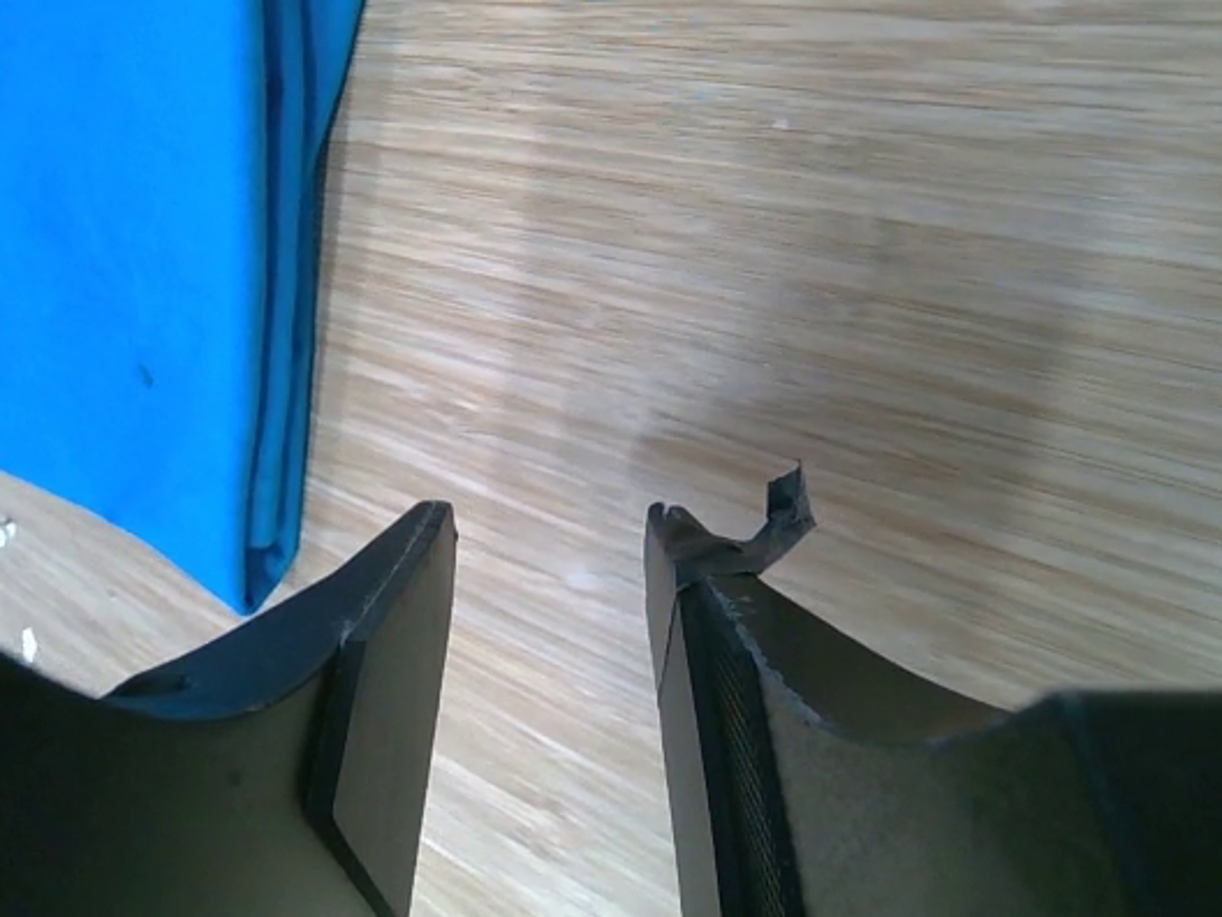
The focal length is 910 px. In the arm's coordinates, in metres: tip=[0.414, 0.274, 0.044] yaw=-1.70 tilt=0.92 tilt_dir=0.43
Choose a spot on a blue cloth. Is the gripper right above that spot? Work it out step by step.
Blue cloth: at (84, 63)
Spot straight below the gripper: (629, 500)
Gap right in the image ≈ -0.132 m
Gap up in the image ≈ 0.092 m
Image right, in the arm's axes = (cos(yaw), sin(yaw)) = (cos(-1.70), sin(-1.70)) = (-0.129, -0.992)
Image up, in the arm's axes = (-sin(yaw), cos(yaw)) = (0.992, -0.129)
Move = gap right × image right + gap up × image up = -0.132 × (-0.129, -0.992) + 0.092 × (0.992, -0.129) = (0.108, 0.119) m
New position = tip + move = (0.414, 0.274) + (0.108, 0.119) = (0.522, 0.393) m
Length of the move = √(0.108² + 0.119²) = 0.161 m
Lined up (within 0.02 m)? 0.161 ≥ 0.02, so no
